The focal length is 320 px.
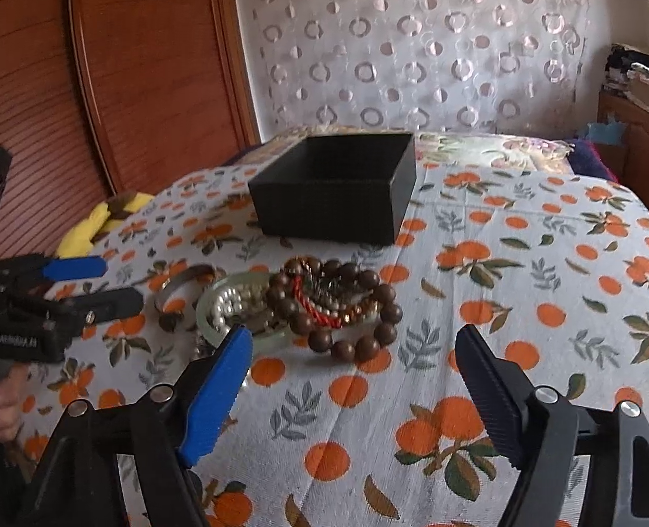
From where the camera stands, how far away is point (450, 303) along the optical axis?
0.640 feet

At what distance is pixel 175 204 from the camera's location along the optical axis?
16.51 inches

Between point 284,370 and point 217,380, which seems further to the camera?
point 284,370

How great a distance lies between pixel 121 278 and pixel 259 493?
0.877 feet

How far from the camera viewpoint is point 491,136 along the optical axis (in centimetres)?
113.5

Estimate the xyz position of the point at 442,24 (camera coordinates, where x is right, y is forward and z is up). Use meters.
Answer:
(0.686, 1.451, 1.452)

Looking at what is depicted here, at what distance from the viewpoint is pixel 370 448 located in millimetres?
133

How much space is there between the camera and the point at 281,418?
0.155 metres

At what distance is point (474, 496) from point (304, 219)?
0.760 feet

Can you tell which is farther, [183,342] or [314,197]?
[314,197]

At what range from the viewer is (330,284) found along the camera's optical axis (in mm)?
208

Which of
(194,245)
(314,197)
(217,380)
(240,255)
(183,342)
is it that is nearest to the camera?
(217,380)

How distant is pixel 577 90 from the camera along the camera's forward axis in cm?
130.9

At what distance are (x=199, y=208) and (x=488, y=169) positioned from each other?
0.364 meters

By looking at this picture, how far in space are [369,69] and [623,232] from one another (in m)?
2.026

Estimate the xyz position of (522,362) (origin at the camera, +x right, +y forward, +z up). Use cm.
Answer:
(10.8, 14.7, -5.7)

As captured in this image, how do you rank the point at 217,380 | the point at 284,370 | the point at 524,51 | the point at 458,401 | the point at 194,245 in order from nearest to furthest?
the point at 217,380
the point at 458,401
the point at 284,370
the point at 194,245
the point at 524,51

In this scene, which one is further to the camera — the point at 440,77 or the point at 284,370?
the point at 440,77

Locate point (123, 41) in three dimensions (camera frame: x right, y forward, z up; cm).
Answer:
(-66.8, 68.7, 68.5)

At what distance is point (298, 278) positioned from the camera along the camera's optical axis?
0.200 m

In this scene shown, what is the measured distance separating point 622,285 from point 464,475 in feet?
0.604

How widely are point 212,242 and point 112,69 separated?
876 mm

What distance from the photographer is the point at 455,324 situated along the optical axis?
0.591ft
